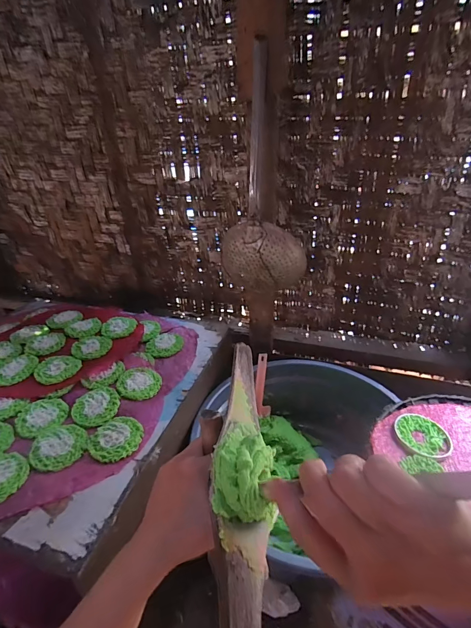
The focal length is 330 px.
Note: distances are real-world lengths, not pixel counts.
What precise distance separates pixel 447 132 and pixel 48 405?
2.953ft

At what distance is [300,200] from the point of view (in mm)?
795

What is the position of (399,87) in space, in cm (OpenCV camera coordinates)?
(31.5, -43.6, 64.1)

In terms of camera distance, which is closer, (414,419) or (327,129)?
(414,419)

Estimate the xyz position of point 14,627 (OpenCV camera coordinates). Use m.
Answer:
(-0.330, 0.468, 0.498)

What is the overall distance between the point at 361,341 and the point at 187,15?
820 mm

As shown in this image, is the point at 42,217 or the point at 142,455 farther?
the point at 42,217

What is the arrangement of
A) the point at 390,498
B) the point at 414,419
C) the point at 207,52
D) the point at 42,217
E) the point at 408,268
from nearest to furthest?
1. the point at 390,498
2. the point at 414,419
3. the point at 207,52
4. the point at 408,268
5. the point at 42,217

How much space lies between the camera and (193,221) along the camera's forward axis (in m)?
0.884

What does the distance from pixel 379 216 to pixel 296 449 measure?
55.4 cm

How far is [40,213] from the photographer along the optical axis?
40.01 inches

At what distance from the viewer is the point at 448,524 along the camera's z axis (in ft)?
0.567

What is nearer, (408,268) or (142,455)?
(142,455)

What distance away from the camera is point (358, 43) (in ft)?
2.063

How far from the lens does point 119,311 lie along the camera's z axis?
89.2cm

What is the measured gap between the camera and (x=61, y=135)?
86.9 cm

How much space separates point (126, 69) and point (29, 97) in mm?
297

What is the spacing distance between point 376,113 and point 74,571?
88.4 centimetres

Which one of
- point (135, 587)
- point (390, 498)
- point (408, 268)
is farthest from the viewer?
point (408, 268)

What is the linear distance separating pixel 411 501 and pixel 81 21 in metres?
1.007

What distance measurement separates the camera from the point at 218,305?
102.6 cm

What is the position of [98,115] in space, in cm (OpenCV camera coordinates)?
(-33.6, -48.8, 81.9)

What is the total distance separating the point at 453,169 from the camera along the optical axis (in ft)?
2.198
